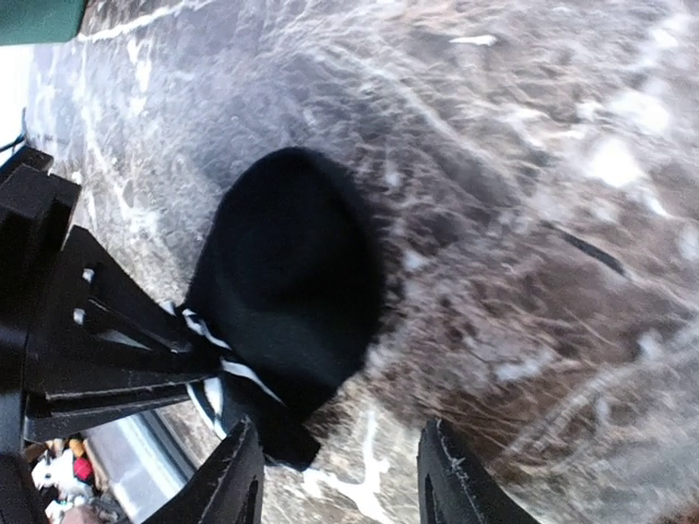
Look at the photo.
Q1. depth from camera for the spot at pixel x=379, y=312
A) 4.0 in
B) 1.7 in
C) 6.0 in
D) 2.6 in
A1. A

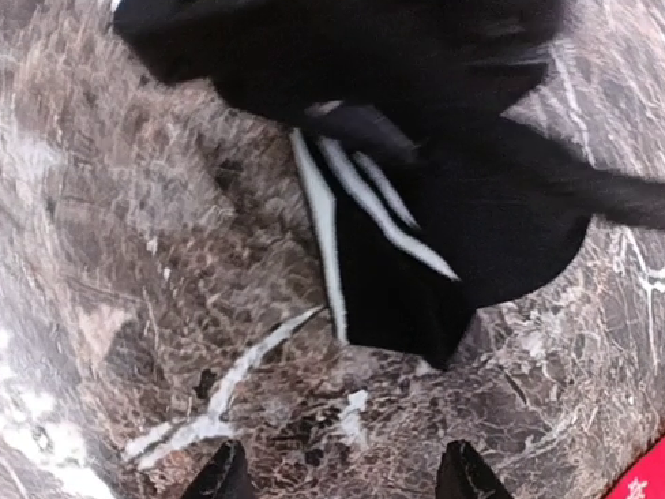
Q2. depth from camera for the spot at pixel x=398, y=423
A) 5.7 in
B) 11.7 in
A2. A

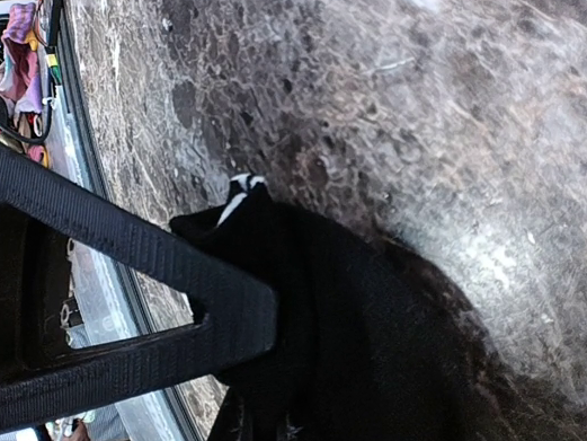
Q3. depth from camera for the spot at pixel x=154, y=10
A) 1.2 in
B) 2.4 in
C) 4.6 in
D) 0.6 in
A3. C

